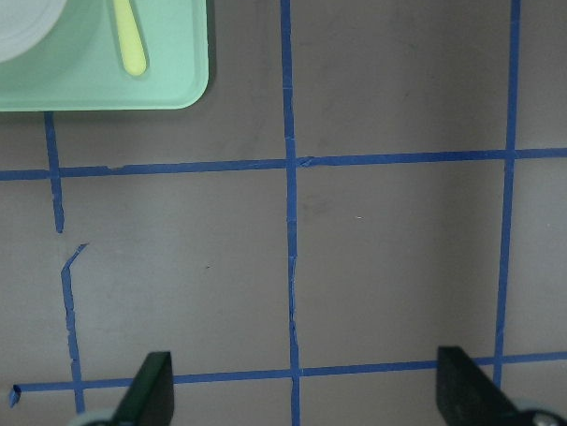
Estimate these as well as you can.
Question: Left/right offset of the plate at (17, 9) with respect to the end effector?
Answer: 25.6 cm left.

Question: How far does the hand have to reach forward to get level with the plate at (17, 9)?
Answer: Around 27.5 cm.

